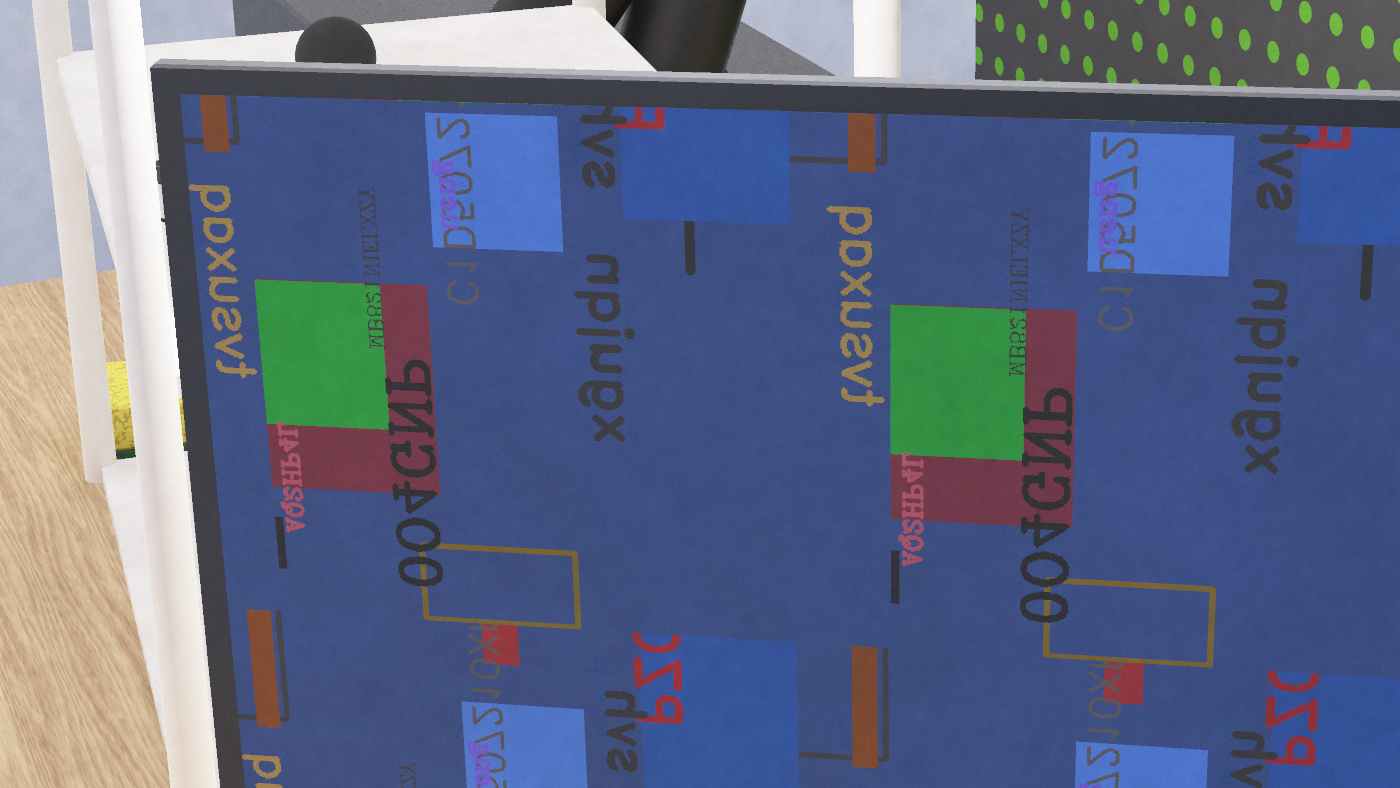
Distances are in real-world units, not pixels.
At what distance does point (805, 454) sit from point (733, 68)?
5.895 ft

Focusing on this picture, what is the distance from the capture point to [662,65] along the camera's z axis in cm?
184.6

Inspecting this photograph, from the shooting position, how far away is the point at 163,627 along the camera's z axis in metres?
1.145

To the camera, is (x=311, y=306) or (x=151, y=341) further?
(x=151, y=341)

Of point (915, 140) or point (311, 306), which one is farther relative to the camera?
point (311, 306)

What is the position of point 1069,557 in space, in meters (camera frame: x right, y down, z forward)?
(0.113, 0.050, 0.907)

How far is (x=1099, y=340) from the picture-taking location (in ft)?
2.886

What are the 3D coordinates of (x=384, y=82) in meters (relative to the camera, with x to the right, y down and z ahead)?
(-0.095, -0.093, 0.891)

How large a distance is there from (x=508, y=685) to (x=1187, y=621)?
0.219 metres

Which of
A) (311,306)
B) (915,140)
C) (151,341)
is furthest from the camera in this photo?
(151,341)

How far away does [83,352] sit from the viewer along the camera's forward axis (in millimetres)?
1608

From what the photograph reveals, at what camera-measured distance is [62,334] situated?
185.7cm

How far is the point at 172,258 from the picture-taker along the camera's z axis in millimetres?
926

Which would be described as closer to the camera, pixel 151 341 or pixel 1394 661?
pixel 1394 661

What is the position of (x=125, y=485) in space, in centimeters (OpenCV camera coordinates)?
(-31.1, 5.0, 161.0)

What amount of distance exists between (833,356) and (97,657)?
0.650 meters

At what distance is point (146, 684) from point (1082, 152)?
69.7 cm

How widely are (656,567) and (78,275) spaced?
0.740m

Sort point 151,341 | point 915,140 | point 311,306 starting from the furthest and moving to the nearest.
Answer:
point 151,341, point 311,306, point 915,140

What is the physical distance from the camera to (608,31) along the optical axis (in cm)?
156.8

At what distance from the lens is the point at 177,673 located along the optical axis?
1.152m

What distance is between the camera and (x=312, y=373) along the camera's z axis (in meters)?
0.932

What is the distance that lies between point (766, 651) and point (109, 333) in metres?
1.004
